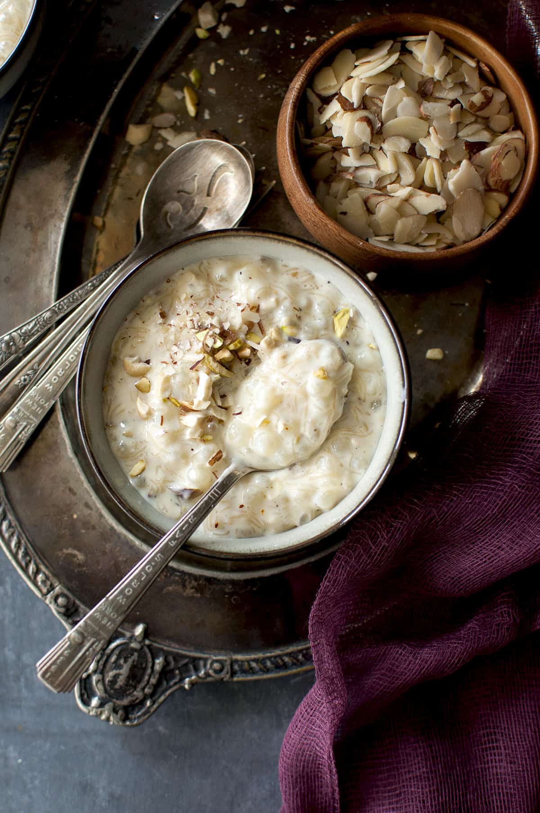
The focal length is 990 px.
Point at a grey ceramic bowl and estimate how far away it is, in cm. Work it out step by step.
Pixel: (155, 278)
Opposite edges: (80, 366), (407, 405)
Size in pixels = √((407 − 80)² + (405 − 366)²) = 329 px
Physical size ≈ 11.9 cm
Depth = focal length × physical size ÷ size in pixels = 990 × 11.9 ÷ 329 = 35.8 cm
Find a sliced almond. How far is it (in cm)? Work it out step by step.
Pixel: (468, 214)
Opposite edges: (464, 241), (471, 189)
Size in pixels = √((471 − 464)² + (241 − 189)²) = 52 px
Physical size ≈ 2.0 cm
Depth = focal length × physical size ÷ size in pixels = 990 × 2.0 ÷ 52 = 38.1 cm
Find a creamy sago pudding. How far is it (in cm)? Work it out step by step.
Pixel: (257, 417)
Opposite edges: (105, 373), (384, 417)
Size in pixels = √((384 − 105)² + (417 − 373)²) = 282 px
Physical size ≈ 10.2 cm
Depth = focal length × physical size ÷ size in pixels = 990 × 10.2 ÷ 282 = 35.8 cm
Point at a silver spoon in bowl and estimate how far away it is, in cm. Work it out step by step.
Pixel: (168, 546)
Opposite edges: (46, 683), (343, 353)
Size in pixels = √((343 − 46)² + (683 − 353)²) = 444 px
Physical size ≈ 15.4 cm
Depth = focal length × physical size ÷ size in pixels = 990 × 15.4 ÷ 444 = 34.3 cm
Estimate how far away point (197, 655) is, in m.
0.393
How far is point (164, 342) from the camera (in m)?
0.363
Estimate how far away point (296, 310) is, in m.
0.362
